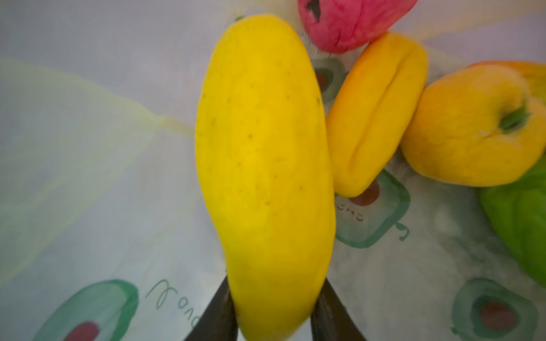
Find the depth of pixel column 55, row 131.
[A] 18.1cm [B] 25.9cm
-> [A]
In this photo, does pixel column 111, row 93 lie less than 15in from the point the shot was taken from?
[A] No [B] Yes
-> [B]
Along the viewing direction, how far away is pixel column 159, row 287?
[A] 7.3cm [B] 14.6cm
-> [B]
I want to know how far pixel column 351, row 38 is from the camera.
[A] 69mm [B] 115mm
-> [B]
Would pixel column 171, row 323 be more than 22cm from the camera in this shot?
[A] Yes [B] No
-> [B]
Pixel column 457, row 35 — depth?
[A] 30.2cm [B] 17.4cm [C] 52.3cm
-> [B]
